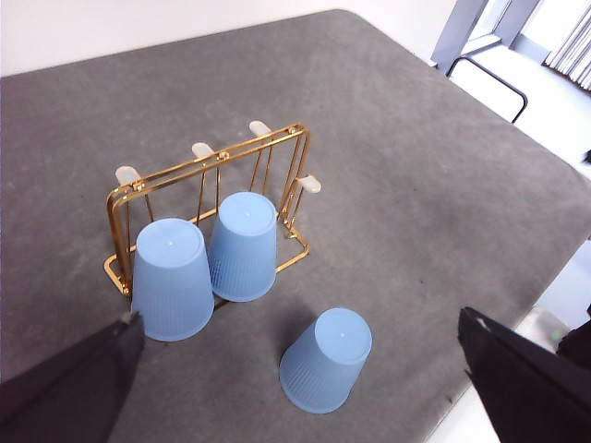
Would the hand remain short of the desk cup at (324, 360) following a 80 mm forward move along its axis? yes
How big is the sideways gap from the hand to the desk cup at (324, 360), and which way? right by 1.9 cm
